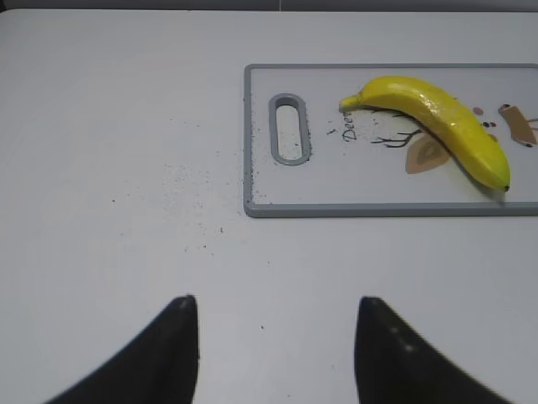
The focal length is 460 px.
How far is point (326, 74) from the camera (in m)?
0.55
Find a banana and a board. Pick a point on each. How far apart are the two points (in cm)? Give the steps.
Banana: pixel (420, 100), depth ~ 47.3 cm
Board: pixel (364, 162), depth ~ 45.8 cm
Offset in the image plane ~ 8.9 cm
Depth offset = 47.3 - 45.8 = 1.5 cm
Distance = sqrt(offset in the image plane**2 + depth offset**2) = sqrt(8.9**2 + 1.5**2) = 9.0 cm
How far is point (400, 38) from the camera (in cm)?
60.1
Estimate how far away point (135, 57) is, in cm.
58.5
